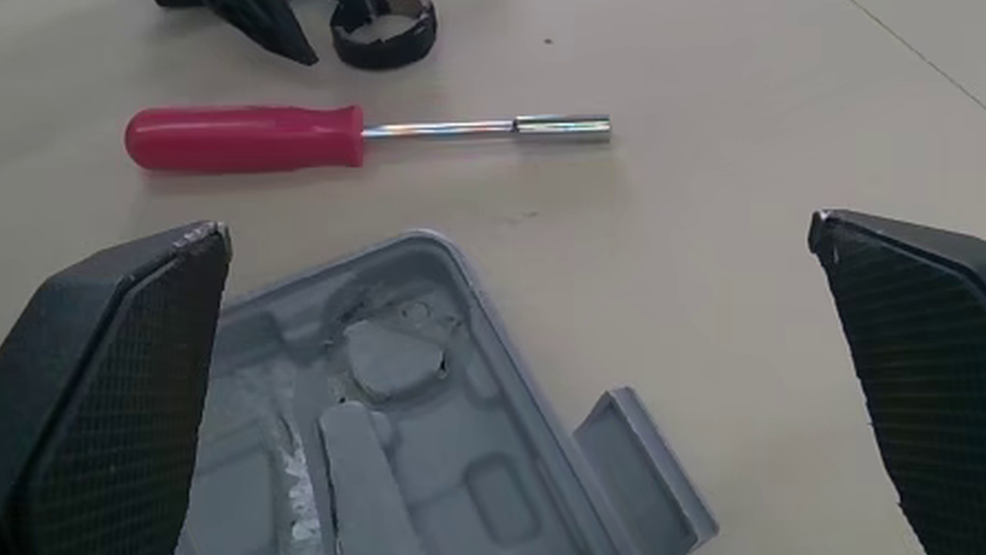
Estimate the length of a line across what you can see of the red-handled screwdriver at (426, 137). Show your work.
Real size: about 17.1 cm
Opposite edges: (126, 141), (608, 136)
Apparent size = sqrt((608 - 126)^2 + (141 - 136)^2) = 482 px
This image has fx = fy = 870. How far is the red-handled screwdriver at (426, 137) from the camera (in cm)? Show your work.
Depth = focal length * real size / apparent size = 870 * 17.1 / 482 = 30.9 cm
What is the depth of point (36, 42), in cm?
38.4
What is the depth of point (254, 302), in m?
0.254
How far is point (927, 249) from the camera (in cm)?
7.8
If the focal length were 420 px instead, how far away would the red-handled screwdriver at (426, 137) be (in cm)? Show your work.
Depth = focal length * real size / apparent size = 420 * 17.1 / 482 = 14.9 cm
